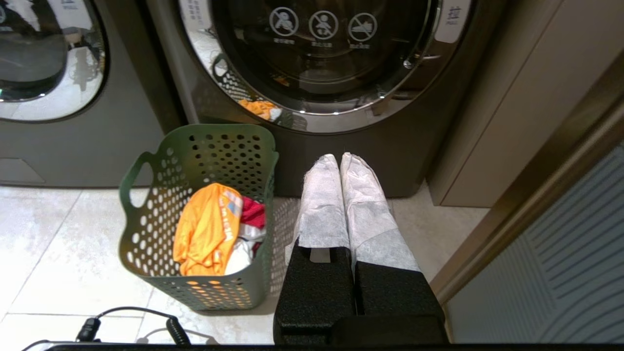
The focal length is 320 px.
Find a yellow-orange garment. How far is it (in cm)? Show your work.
Pixel: (206, 232)
Endpoints: (178, 222), (235, 241)
Size in pixels = sqrt((235 - 178)**2 + (241 - 222)**2) = 60 px
Real size ~ 14.3 cm
Distance from the camera = focal length * real size / size in pixels = 320 * 14.3 / 60 = 76.3 cm
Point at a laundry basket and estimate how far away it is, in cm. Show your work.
Pixel: (224, 154)
Endpoints: (198, 124), (198, 310)
Size in pixels = 310 - 124 = 186 px
Real size ~ 42.3 cm
Distance from the camera = focal length * real size / size in pixels = 320 * 42.3 / 186 = 72.8 cm
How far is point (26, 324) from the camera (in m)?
0.72
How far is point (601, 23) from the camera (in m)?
0.54
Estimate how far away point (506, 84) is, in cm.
64.1
